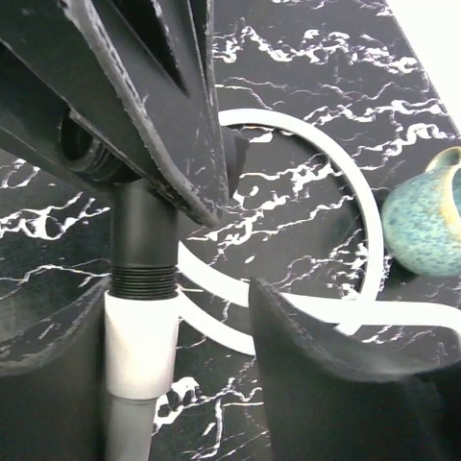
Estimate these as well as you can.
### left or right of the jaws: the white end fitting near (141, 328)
left

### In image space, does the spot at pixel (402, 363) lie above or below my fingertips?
below

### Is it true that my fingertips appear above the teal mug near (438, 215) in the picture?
no

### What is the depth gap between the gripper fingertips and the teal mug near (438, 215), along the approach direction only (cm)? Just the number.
14.7

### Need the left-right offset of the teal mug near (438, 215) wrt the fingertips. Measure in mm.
right by 226

